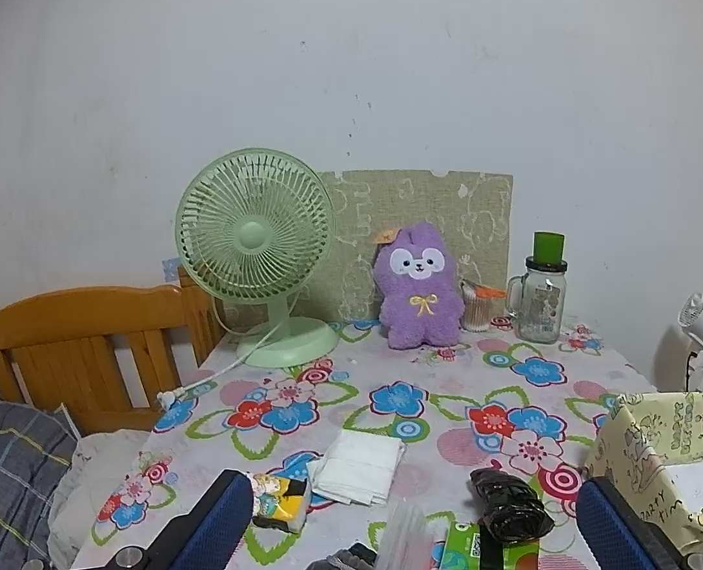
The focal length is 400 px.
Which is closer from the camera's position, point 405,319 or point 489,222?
point 405,319

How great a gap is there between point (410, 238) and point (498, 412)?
1.168 ft

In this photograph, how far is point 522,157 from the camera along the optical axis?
687 millimetres

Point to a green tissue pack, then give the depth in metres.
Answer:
(490, 559), 0.219 metres

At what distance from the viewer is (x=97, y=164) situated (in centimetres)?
70.5

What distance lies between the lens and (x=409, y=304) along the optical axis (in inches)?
24.82

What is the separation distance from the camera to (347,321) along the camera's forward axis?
2.529 feet

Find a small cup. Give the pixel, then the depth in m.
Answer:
[476,314], 0.682 m

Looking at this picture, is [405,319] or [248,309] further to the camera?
[248,309]

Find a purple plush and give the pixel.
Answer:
(418, 297)

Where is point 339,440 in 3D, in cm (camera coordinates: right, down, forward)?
(-1.4, 15.5, 37.9)

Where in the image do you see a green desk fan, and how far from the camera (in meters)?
(256, 245), 0.509 meters

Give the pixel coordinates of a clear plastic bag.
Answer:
(408, 562)

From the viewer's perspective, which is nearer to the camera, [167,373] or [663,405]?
[663,405]

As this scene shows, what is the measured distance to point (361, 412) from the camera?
469 millimetres

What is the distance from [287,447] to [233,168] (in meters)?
0.353

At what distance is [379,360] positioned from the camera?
23.76 inches

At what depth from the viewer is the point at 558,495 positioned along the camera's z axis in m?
0.296

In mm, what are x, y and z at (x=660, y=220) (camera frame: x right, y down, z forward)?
(673, -182, 691)

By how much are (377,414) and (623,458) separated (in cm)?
29.0

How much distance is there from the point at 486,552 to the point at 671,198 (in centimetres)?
86.9

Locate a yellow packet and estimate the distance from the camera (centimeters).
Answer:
(279, 500), 30.1 centimeters

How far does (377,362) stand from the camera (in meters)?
0.598
